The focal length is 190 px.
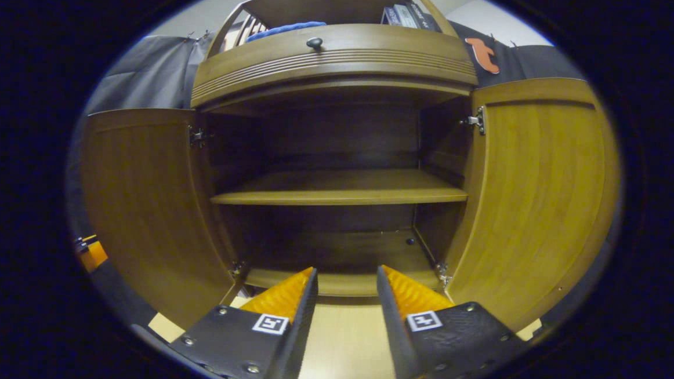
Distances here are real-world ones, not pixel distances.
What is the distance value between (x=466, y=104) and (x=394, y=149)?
348mm

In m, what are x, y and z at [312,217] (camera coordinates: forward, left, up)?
(0.726, 0.096, -0.124)

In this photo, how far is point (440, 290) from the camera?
0.350 metres

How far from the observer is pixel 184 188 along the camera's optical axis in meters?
0.273

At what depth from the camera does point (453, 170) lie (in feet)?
1.150

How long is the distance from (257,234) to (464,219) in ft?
1.941

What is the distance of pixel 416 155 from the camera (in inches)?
23.25

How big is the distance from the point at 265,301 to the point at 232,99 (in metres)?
0.365

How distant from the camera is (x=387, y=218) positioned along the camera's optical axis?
696 millimetres

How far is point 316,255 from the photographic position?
0.574 metres

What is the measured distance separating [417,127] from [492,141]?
1.292 ft

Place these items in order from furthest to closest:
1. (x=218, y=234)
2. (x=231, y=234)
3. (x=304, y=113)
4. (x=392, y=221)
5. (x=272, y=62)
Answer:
(x=392, y=221) > (x=304, y=113) > (x=231, y=234) > (x=218, y=234) > (x=272, y=62)

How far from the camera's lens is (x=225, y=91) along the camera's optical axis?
254 mm

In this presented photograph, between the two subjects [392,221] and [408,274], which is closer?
[408,274]

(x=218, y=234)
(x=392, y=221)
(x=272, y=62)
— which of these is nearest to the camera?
(x=272, y=62)

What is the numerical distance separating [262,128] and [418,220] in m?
0.692

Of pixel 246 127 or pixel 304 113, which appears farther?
pixel 304 113

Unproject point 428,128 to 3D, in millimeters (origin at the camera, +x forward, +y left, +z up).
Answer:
(478, -272, 207)

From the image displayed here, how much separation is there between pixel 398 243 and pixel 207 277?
60.3 centimetres

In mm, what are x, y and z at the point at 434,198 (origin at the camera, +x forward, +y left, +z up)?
(297, -172, -18)

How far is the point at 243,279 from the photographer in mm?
422

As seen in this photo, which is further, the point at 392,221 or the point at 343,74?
the point at 392,221

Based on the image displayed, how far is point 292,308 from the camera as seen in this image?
0.085 meters
